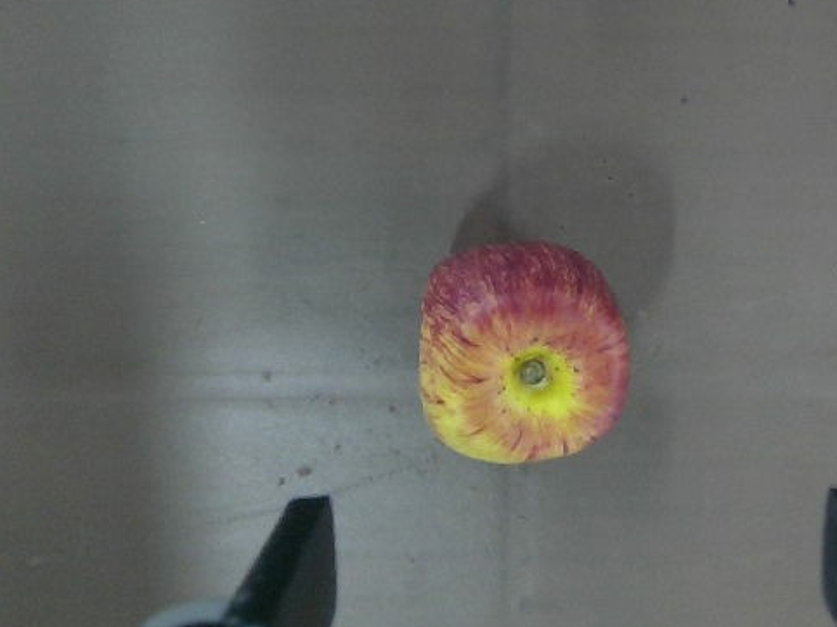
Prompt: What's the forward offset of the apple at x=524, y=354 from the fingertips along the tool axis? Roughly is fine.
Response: 3 in in the pointing direction.

